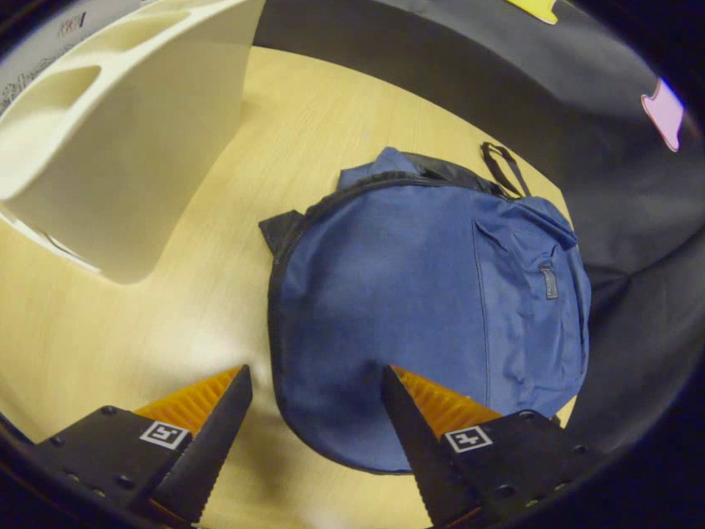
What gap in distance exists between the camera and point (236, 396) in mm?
118

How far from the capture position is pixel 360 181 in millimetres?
221

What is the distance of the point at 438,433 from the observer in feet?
0.255

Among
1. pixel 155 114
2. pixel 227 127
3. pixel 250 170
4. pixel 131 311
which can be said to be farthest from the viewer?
pixel 250 170

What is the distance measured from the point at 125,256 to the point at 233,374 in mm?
104

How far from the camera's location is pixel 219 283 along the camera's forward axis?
19.0 centimetres

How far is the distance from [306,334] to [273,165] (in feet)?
0.601

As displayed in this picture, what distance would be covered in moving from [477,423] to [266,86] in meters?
0.434

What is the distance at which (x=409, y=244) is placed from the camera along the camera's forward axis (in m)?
0.220

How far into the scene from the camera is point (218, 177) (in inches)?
8.55

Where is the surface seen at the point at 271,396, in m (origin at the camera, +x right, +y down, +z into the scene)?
(-0.058, 0.114, 0.175)

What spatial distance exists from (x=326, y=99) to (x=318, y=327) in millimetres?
331

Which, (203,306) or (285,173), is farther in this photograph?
(285,173)

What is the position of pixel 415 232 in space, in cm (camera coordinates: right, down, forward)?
(5.4, -3.0, 22.5)

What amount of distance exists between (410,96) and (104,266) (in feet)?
1.660

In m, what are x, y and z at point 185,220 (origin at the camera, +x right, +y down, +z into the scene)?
(-0.140, -0.042, 0.194)

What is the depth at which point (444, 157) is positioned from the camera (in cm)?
34.0

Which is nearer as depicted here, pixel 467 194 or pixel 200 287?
pixel 200 287

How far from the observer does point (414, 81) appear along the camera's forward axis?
368 mm

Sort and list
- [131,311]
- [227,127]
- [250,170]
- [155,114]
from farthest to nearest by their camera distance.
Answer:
1. [250,170]
2. [227,127]
3. [131,311]
4. [155,114]

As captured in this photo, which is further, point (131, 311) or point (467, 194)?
point (467, 194)

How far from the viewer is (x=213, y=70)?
0.351ft

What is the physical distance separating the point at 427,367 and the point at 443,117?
0.442 m
